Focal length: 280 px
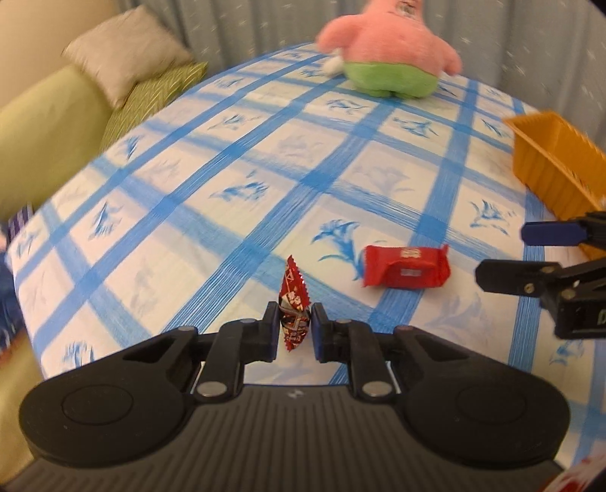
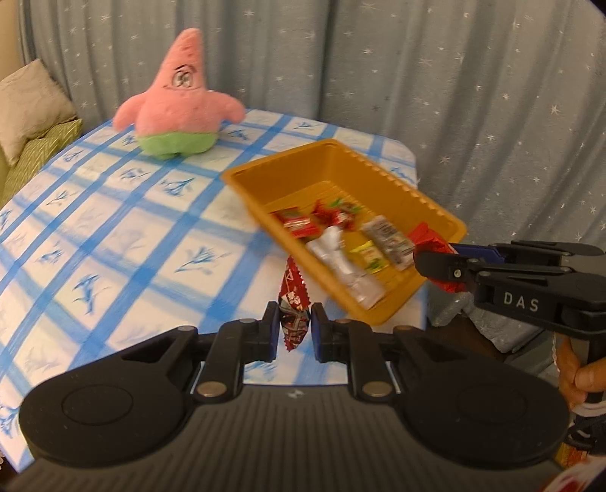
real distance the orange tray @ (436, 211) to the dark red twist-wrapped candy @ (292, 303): 0.289 m
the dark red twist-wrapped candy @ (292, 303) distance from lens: 0.144 m
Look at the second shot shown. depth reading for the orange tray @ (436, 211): 0.347 m
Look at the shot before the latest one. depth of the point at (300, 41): 0.710 m
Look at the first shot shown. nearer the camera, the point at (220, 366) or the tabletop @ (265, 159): The point at (220, 366)
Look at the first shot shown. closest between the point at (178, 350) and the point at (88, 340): The point at (178, 350)
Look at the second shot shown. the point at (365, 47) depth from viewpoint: 0.568 m
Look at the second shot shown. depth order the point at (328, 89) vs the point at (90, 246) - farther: The point at (328, 89)
